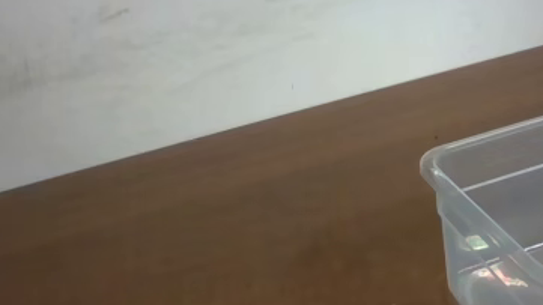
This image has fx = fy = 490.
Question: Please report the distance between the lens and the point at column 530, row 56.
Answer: About 648 millimetres from the camera.

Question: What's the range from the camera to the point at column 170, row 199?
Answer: It's about 505 millimetres away.

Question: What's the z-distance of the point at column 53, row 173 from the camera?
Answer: Its depth is about 611 millimetres.

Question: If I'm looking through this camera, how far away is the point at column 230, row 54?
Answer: The point at column 230, row 54 sits about 594 millimetres away.

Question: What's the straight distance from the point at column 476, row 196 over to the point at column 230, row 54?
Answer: That's roughly 370 millimetres.

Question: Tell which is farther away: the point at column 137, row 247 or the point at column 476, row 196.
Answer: the point at column 137, row 247

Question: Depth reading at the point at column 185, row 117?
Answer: I'd say 615 millimetres.

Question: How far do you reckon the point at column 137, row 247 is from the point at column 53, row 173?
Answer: Close to 232 millimetres.

